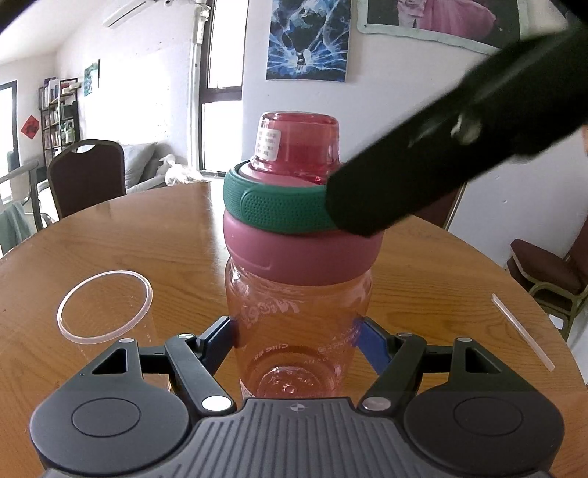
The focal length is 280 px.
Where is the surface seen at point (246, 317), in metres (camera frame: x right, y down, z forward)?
(-0.025, 0.028, 0.123)

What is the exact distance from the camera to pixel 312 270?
10.4 centimetres

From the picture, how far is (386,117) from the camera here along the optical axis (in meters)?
1.15

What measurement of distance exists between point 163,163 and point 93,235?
1.67m

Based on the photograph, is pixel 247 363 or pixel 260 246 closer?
pixel 260 246

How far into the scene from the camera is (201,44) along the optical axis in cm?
140.4

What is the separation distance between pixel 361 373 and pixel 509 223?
139.7cm

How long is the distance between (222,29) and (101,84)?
1.73 m

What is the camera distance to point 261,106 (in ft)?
4.58

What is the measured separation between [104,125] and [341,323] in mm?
3225

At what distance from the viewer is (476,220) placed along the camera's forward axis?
3.965 ft

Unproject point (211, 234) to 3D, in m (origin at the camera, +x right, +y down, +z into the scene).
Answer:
(-0.155, -0.038, 0.462)

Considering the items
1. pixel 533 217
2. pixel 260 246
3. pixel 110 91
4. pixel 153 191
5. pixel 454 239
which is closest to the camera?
pixel 260 246

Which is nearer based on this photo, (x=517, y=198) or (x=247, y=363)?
(x=247, y=363)

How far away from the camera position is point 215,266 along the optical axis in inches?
14.69

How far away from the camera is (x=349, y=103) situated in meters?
1.19

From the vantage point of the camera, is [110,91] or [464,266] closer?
[464,266]

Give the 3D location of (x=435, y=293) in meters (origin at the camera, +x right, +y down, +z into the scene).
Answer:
(0.188, 0.051, 0.346)

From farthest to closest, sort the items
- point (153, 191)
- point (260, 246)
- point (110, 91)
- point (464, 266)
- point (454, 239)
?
point (110, 91) → point (153, 191) → point (454, 239) → point (464, 266) → point (260, 246)

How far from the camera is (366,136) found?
4.045 ft

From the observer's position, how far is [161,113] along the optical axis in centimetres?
174.2

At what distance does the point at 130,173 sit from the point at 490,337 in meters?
2.37

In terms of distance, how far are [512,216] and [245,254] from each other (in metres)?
1.51
